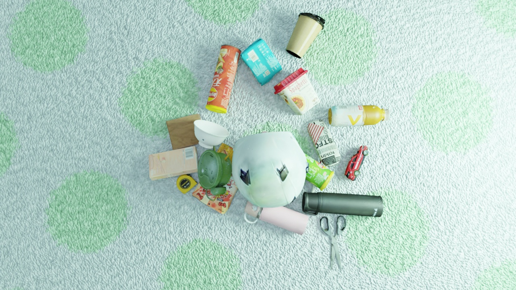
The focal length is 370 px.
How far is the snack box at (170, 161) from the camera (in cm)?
120.2
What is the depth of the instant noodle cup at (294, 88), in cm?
118.5
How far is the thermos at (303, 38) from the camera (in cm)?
121.0
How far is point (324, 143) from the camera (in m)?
1.158
